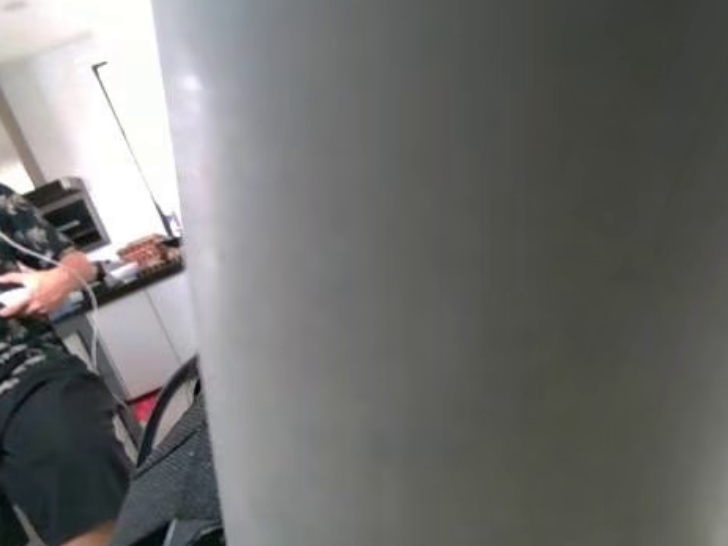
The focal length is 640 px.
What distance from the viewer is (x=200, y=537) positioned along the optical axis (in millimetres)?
69

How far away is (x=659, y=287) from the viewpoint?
47 mm

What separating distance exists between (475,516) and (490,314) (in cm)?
2.0

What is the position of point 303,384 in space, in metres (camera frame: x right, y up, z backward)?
(-0.005, -0.010, -0.057)

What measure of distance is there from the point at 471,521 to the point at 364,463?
1.1cm

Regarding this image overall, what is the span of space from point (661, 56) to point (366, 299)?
0.027 meters

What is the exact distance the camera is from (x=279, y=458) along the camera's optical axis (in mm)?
61

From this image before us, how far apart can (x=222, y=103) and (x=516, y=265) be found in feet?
0.086

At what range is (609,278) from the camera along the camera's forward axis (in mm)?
47

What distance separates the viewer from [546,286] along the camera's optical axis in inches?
1.86

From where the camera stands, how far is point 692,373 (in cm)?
5.0

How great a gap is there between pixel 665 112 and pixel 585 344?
0.018 metres

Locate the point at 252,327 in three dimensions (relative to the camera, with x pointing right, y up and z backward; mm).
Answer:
(-10, -5, -58)

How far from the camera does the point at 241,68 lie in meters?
0.049

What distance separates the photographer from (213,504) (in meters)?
0.071

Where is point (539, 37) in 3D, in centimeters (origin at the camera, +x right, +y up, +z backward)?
(1.2, 1.6, -4.3)

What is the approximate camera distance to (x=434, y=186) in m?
0.046
